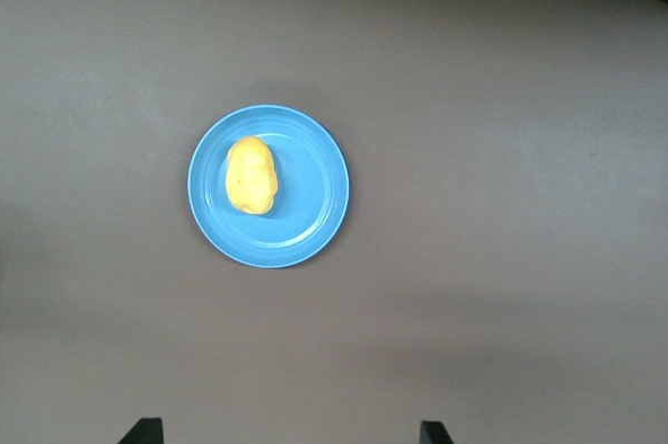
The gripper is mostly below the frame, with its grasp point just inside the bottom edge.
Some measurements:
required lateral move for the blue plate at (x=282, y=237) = left
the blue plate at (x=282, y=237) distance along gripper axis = 41.5cm
